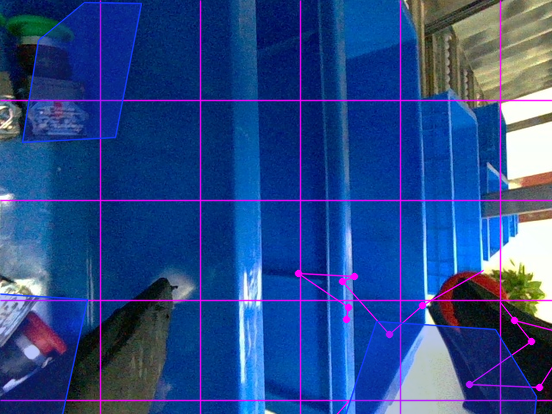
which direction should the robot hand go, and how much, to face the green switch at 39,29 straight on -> About 0.157 metres to the left and 0.061 metres up.
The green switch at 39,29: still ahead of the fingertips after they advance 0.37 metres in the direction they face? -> Nope
